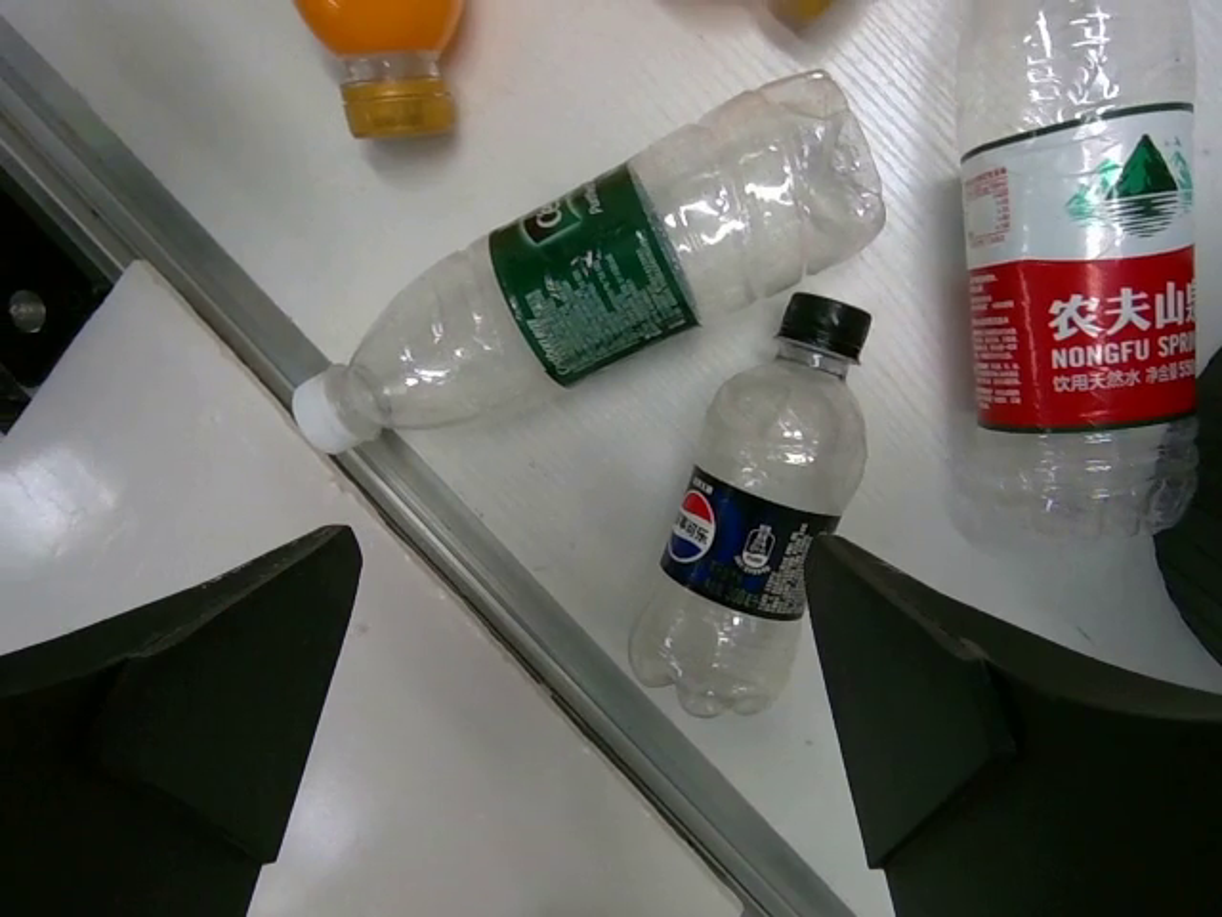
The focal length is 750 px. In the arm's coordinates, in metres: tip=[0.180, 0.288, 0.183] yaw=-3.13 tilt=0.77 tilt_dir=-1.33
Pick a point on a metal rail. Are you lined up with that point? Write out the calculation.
Metal rail: at (497, 574)
Going straight down, the gripper lands at: (684, 454)
Offset right in the image ≈ -0.085 m
Offset up in the image ≈ -0.058 m
Image right, in the arm's axes = (cos(yaw), sin(yaw)) = (cos(-3.13), sin(-3.13)) = (-1.000, -0.012)
Image up, in the arm's axes = (-sin(yaw), cos(yaw)) = (0.012, -1.000)
Move = offset right × image right + offset up × image up = -0.085 × (-1.000, -0.012) + (-0.058) × (0.012, -1.000) = (0.084, 0.059) m
New position = tip + move = (0.180, 0.288) + (0.084, 0.059) = (0.264, 0.347) m
Distance to move = √(0.084² + 0.059²) = 0.103 m
Lined up (within 0.02 m)? 0.103 ≥ 0.02, so no
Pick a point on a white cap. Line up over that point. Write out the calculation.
White cap: at (333, 411)
Going straight down, the gripper lands at: (684, 454)
Offset right in the image ≈ -0.127 m
Offset up in the image ≈ 0.018 m
Image right, in the arm's axes = (cos(yaw), sin(yaw)) = (cos(-3.13), sin(-3.13)) = (-1.000, -0.012)
Image up, in the arm's axes = (-sin(yaw), cos(yaw)) = (0.012, -1.000)
Move = offset right × image right + offset up × image up = -0.127 × (-1.000, -0.012) + 0.018 × (0.012, -1.000) = (0.127, -0.016) m
New position = tip + move = (0.180, 0.288) + (0.127, -0.016) = (0.307, 0.272) m
Distance to move = √(0.127² + (-0.016)²) = 0.128 m
Lined up to begin with (within 0.02 m)? 0.128 ≥ 0.02, so no
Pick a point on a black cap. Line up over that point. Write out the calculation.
Black cap: at (827, 325)
Going straight down, the gripper lands at: (684, 454)
Offset right in the image ≈ 0.053 m
Offset up in the image ≈ 0.050 m
Image right, in the arm's axes = (cos(yaw), sin(yaw)) = (cos(-3.13), sin(-3.13)) = (-1.000, -0.012)
Image up, in the arm's axes = (-sin(yaw), cos(yaw)) = (0.012, -1.000)
Move = offset right × image right + offset up × image up = 0.053 × (-1.000, -0.012) + 0.050 × (0.012, -1.000) = (-0.052, -0.051) m
New position = tip + move = (0.180, 0.288) + (-0.052, -0.051) = (0.128, 0.237) m
Distance to move = √((-0.052)² + (-0.051)²) = 0.073 m
Lined up to begin with (within 0.02 m)? 0.073 ≥ 0.02, so no
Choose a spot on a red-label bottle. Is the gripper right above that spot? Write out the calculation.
Red-label bottle: at (1079, 287)
Going straight down, the gripper lands at: (684, 454)
Offset right in the image ≈ 0.123 m
Offset up in the image ≈ 0.061 m
Image right, in the arm's axes = (cos(yaw), sin(yaw)) = (cos(-3.13), sin(-3.13)) = (-1.000, -0.012)
Image up, in the arm's axes = (-sin(yaw), cos(yaw)) = (0.012, -1.000)
Move = offset right × image right + offset up × image up = 0.123 × (-1.000, -0.012) + 0.061 × (0.012, -1.000) = (-0.122, -0.062) m
New position = tip + move = (0.180, 0.288) + (-0.122, -0.062) = (0.058, 0.226) m
Distance to move = √((-0.122)² + (-0.062)²) = 0.137 m
Lined up (within 0.02 m)? 0.137 ≥ 0.02, so no
